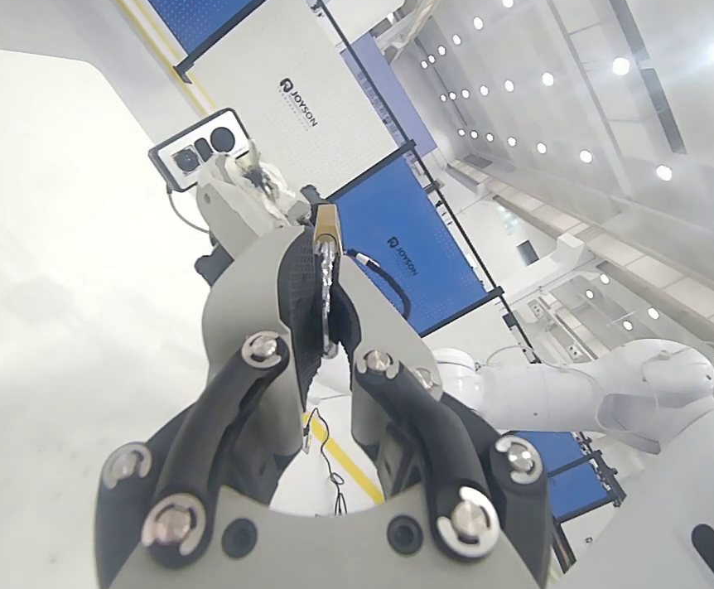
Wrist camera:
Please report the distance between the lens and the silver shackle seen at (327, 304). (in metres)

0.12

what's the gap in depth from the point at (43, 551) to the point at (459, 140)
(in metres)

8.03

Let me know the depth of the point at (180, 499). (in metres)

0.06

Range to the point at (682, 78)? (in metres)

4.52

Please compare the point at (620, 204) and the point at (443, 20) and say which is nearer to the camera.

point at (620, 204)

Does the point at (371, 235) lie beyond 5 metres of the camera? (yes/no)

No.

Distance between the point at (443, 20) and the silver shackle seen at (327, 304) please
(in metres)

9.15

